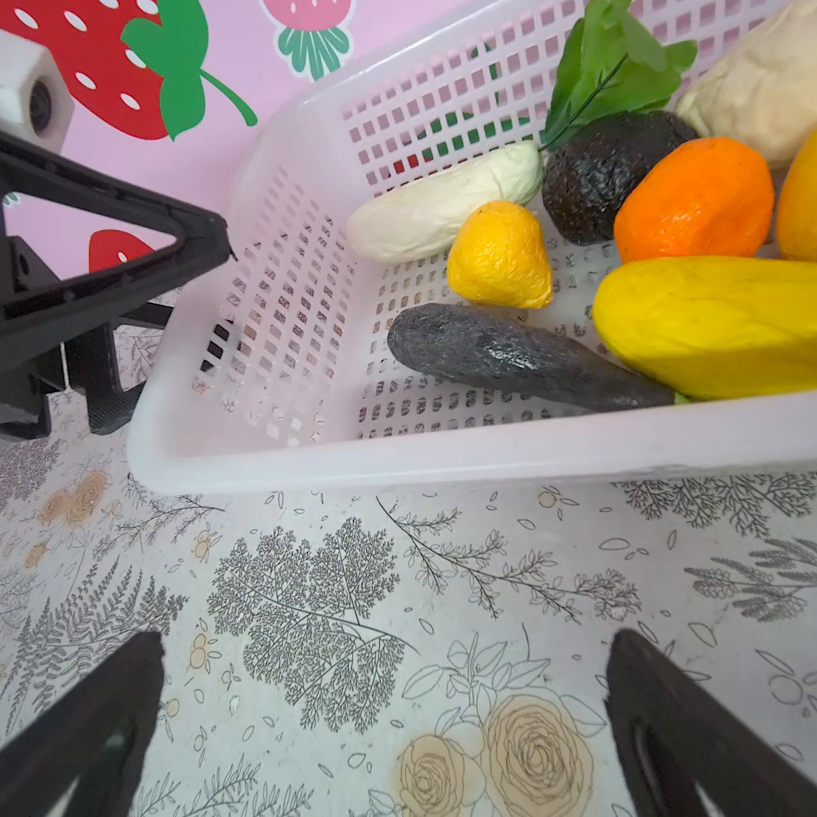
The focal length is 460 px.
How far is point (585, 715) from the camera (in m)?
0.167
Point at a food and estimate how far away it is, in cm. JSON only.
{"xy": [699, 208], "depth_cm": 18.3}
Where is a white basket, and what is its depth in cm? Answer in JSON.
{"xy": [281, 398], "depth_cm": 24.9}
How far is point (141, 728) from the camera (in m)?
0.087
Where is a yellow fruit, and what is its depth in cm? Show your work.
Position in the image: (499, 270)
Endpoints: (450, 255), (547, 255)
Apparent span = 547 − 450 = 97 px
True span ≈ 4.9 cm
Depth = focal length × true span / apparent span = 460 × 4.9 / 97 = 23.2 cm
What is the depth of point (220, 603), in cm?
26.4
